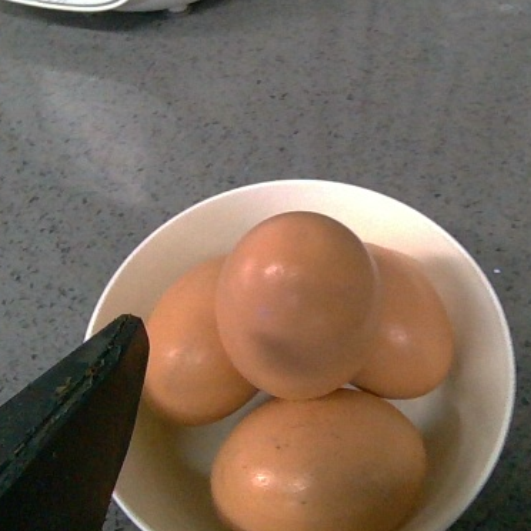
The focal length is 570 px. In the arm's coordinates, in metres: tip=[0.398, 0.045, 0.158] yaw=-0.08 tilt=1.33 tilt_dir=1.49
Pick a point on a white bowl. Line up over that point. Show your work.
White bowl: at (147, 490)
Where the gripper would land: (356, 456)
Offset right in the image ≈ -0.051 m
Offset up in the image ≈ -0.006 m
Image right, in the arm's axes = (cos(yaw), sin(yaw)) = (cos(-0.08), sin(-0.08)) = (0.997, -0.080)
Image up, in the arm's axes = (-sin(yaw), cos(yaw)) = (0.080, 0.997)
Move = offset right * image right + offset up * image up = -0.051 * (0.997, -0.080) + (-0.006) * (0.080, 0.997) = (-0.051, -0.002) m
Target = tip + move = (0.398, 0.045) + (-0.051, -0.002) = (0.347, 0.043) m
Distance to move = sqrt((-0.051)^2 + (-0.002)^2) = 0.051 m
Lined up before the move (within 0.02 m)? 0.051 >= 0.02, so no
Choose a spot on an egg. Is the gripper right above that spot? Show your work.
Egg: at (329, 467)
Where the gripper would land: (356, 456)
Offset right in the image ≈ -0.007 m
Offset up in the image ≈ -0.003 m
Image right, in the arm's axes = (cos(yaw), sin(yaw)) = (cos(-0.08), sin(-0.08)) = (0.997, -0.080)
Image up, in the arm's axes = (-sin(yaw), cos(yaw)) = (0.080, 0.997)
Move = offset right * image right + offset up * image up = -0.007 * (0.997, -0.080) + (-0.003) * (0.080, 0.997) = (-0.007, -0.002) m
Target = tip + move = (0.398, 0.045) + (-0.007, -0.002) = (0.391, 0.043) m
Distance to move = sqrt((-0.007)^2 + (-0.002)^2) = 0.007 m
Lined up (within 0.02 m)? 0.007 < 0.02, so yes
